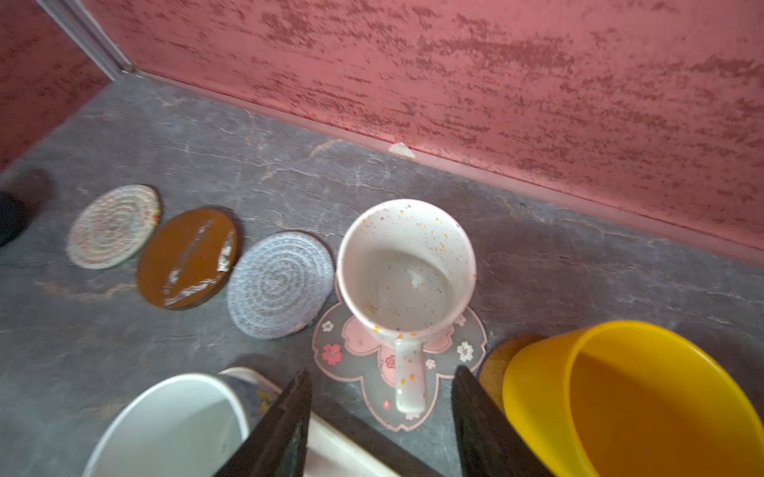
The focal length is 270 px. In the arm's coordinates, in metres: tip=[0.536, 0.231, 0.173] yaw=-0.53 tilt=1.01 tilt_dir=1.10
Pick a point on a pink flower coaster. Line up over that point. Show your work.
Pink flower coaster: pixel (359, 351)
Where the gripper would land: (394, 398)
Gap right in the picture ≈ -0.031 m
Gap up in the picture ≈ 0.034 m
Picture right, in the arm's axes = (cos(yaw), sin(yaw)) = (cos(-0.53), sin(-0.53)) = (0.863, -0.506)
Picture up, in the arm's axes = (-sin(yaw), cos(yaw)) = (0.506, 0.863)
Move = gap right · picture right + gap up · picture up = -0.031 · (0.863, -0.506) + 0.034 · (0.506, 0.863) = (-0.010, 0.045) m
Goal = tip + move = (0.536, 0.231) + (-0.010, 0.045) = (0.526, 0.276) m
Length of the move = √((-0.010)² + 0.045²) = 0.046 m
Lined up to begin with (within 0.02 m)? 0.046 ≥ 0.02, so no
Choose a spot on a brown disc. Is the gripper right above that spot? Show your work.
Brown disc: pixel (491, 367)
Where the gripper would land: (394, 398)
Gap right in the picture ≈ 0.080 m
Gap up in the picture ≈ 0.021 m
Picture right, in the arm's axes = (cos(yaw), sin(yaw)) = (cos(-0.53), sin(-0.53)) = (0.863, -0.506)
Picture up, in the arm's axes = (-sin(yaw), cos(yaw)) = (0.506, 0.863)
Move = gap right · picture right + gap up · picture up = 0.080 · (0.863, -0.506) + 0.021 · (0.506, 0.863) = (0.080, -0.022) m
Goal = tip + move = (0.536, 0.231) + (0.080, -0.022) = (0.616, 0.209) m
Length of the move = √(0.080² + (-0.022)²) = 0.083 m
Lined up (within 0.02 m)? 0.083 ≥ 0.02, so no
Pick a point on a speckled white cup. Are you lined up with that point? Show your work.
Speckled white cup: pixel (407, 268)
Where the gripper would land: (394, 398)
Gap right in the picture ≈ 0.015 m
Gap up in the picture ≈ 0.107 m
Picture right, in the arm's axes = (cos(yaw), sin(yaw)) = (cos(-0.53), sin(-0.53)) = (0.863, -0.506)
Picture up, in the arm's axes = (-sin(yaw), cos(yaw)) = (0.506, 0.863)
Move = gap right · picture right + gap up · picture up = 0.015 · (0.863, -0.506) + 0.107 · (0.506, 0.863) = (0.067, 0.085) m
Goal = tip + move = (0.536, 0.231) + (0.067, 0.085) = (0.603, 0.316) m
Length of the move = √(0.067² + 0.085²) = 0.108 m
Lined up (within 0.02 m)? 0.108 ≥ 0.02, so no
